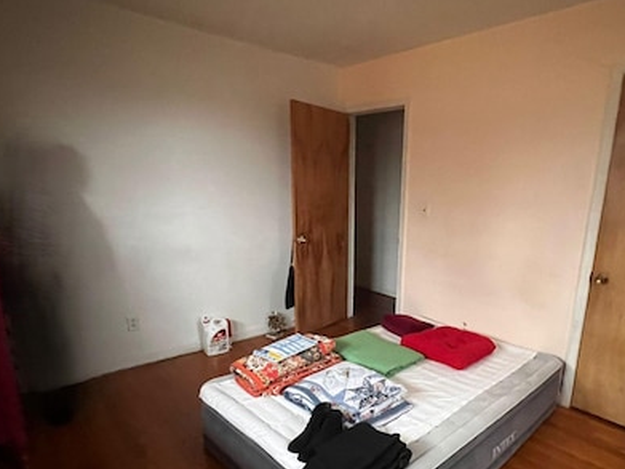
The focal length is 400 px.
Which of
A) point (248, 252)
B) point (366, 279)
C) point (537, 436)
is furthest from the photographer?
point (366, 279)

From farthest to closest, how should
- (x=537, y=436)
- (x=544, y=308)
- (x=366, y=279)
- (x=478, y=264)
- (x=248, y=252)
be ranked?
(x=366, y=279) > (x=248, y=252) > (x=478, y=264) > (x=544, y=308) > (x=537, y=436)

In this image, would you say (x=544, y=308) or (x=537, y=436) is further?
(x=544, y=308)

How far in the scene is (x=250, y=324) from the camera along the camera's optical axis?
3652 mm

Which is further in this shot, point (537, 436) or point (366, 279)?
point (366, 279)

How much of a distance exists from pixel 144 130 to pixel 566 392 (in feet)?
10.8

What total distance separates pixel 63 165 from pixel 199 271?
1065 mm

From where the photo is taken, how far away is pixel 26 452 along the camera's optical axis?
2.05 metres

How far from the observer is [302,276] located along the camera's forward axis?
3.51 metres

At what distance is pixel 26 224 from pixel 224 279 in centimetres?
127

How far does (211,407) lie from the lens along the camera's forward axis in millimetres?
1884

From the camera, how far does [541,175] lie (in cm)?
234

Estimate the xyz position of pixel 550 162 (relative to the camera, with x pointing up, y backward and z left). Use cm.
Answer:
(44, -230, -147)

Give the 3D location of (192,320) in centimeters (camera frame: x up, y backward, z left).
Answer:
(-73, -336, 92)

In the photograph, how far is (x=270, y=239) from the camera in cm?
371

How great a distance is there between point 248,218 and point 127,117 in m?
1.06

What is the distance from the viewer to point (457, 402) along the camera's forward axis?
1704 millimetres

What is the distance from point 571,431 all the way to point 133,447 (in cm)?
242

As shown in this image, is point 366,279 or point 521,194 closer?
point 521,194

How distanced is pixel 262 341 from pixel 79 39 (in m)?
2.37

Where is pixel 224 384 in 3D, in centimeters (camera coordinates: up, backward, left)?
(-76, -200, 42)

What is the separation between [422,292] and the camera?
3.23 metres

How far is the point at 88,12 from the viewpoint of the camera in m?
2.87
